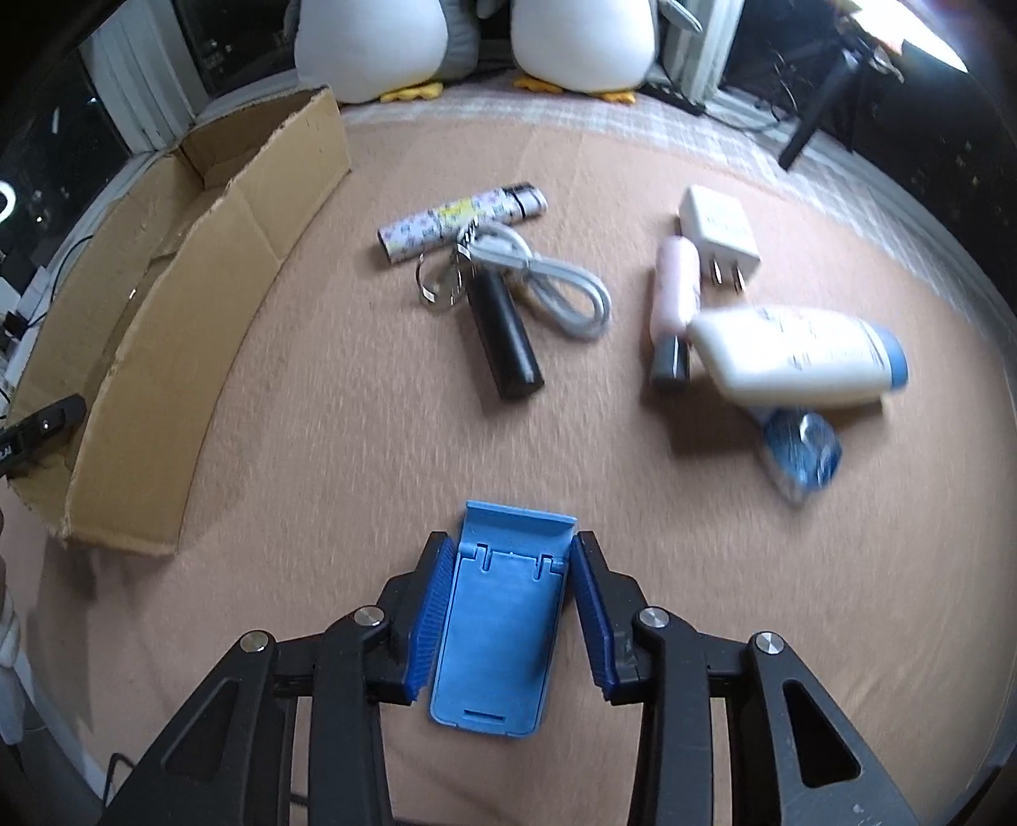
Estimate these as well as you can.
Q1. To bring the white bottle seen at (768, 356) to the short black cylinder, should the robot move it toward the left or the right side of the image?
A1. left

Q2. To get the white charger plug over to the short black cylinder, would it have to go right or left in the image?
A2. left

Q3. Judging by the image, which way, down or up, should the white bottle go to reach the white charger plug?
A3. up

